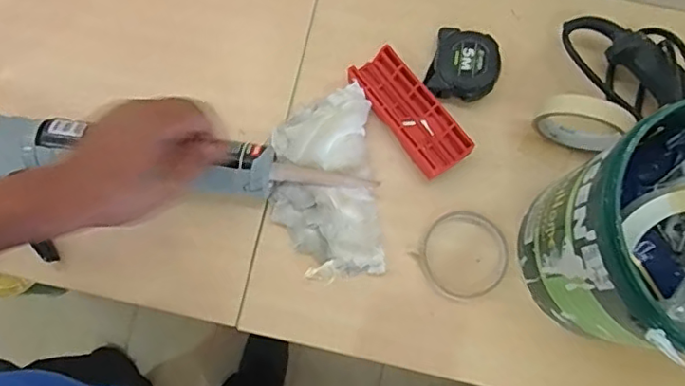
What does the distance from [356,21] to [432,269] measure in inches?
10.84

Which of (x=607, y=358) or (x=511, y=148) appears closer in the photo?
(x=607, y=358)

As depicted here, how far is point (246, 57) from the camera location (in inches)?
24.25

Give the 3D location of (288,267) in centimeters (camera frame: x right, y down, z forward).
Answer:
(-5.2, 7.3, 56.0)

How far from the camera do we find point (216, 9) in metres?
0.624

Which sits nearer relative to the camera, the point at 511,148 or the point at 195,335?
the point at 511,148

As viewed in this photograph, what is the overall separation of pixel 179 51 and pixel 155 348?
2.918ft

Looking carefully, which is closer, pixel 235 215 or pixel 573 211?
pixel 573 211

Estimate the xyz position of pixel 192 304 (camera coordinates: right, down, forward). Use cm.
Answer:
(-14.6, 10.9, 55.7)

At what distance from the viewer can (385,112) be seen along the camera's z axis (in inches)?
22.22

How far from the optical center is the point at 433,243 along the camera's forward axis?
0.565 metres

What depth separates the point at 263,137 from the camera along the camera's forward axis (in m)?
0.577

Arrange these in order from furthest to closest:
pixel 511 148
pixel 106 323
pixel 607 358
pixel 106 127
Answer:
pixel 106 323
pixel 511 148
pixel 607 358
pixel 106 127

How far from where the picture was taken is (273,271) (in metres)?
0.560

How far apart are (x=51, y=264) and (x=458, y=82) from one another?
0.435 metres

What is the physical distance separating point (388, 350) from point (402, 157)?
0.192m

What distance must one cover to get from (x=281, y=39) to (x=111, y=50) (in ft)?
0.614

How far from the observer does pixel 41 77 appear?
613 mm

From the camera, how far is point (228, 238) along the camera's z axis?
1.861 ft

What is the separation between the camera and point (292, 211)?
0.562 metres

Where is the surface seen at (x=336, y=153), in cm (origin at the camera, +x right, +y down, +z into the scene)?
(-0.6, -3.8, 54.8)

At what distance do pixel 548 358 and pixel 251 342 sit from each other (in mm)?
814

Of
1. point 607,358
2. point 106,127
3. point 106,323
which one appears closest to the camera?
point 106,127
